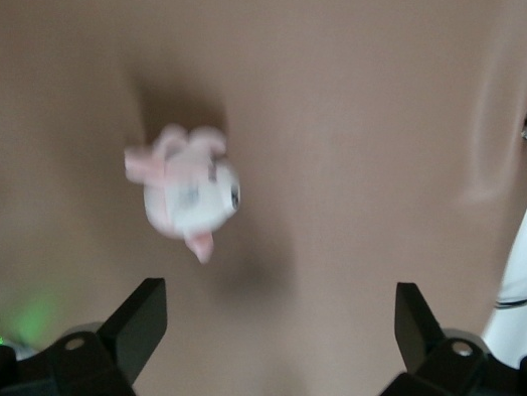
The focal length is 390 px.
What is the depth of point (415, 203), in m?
0.658
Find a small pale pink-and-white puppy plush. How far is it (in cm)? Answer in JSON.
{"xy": [192, 186], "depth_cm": 51.5}
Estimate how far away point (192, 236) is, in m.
0.558
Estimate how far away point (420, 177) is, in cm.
63.1
